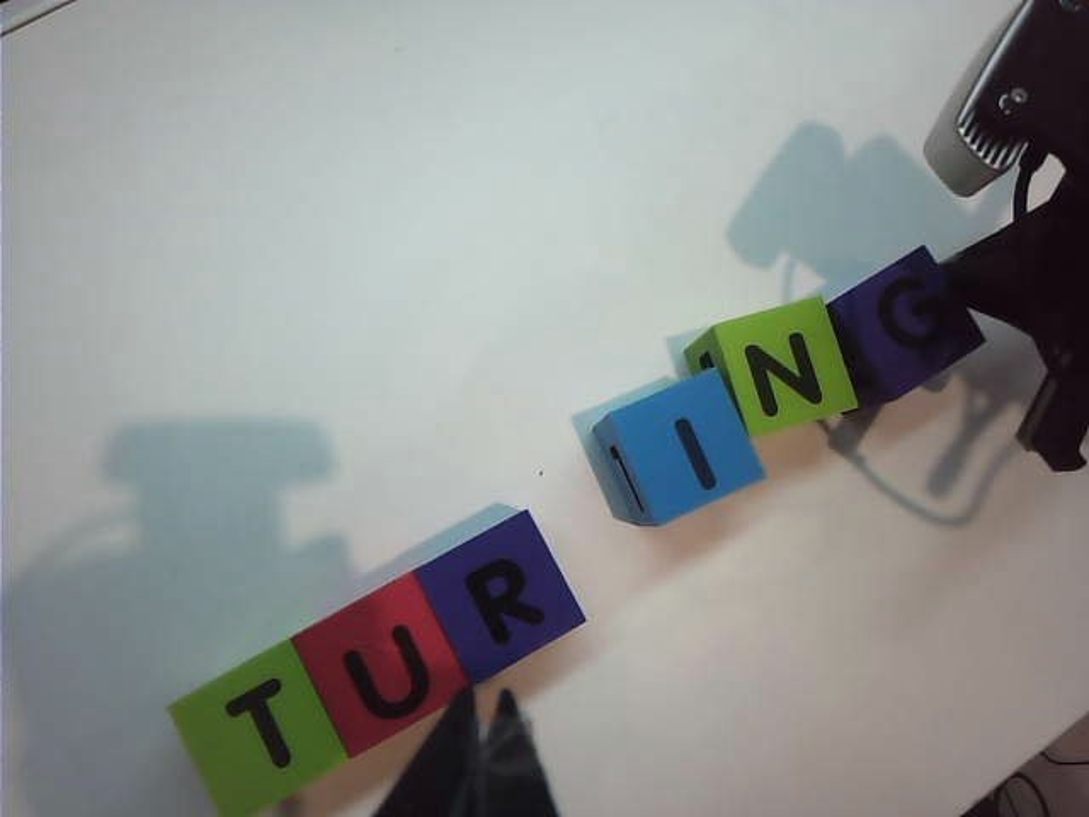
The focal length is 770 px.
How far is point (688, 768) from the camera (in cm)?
34.8
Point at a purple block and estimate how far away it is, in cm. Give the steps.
Position in the image: (497, 591)
Edges: (468, 540), (530, 652)
Apparent size = sqrt((530 - 468)**2 + (652 - 540)**2) = 128 px
Actual size ~ 4.9 cm
Distance = focal length * actual size / apparent size = 770 * 4.9 / 128 = 29.5 cm
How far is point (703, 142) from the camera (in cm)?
38.8
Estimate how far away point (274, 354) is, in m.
0.36
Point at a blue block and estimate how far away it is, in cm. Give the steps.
Position in the image: (678, 446)
Edges: (614, 477), (740, 421)
Apparent size = sqrt((740 - 614)**2 + (477 - 421)**2) = 138 px
Actual size ~ 6.0 cm
Distance = focal length * actual size / apparent size = 770 * 6.0 / 138 = 33.5 cm
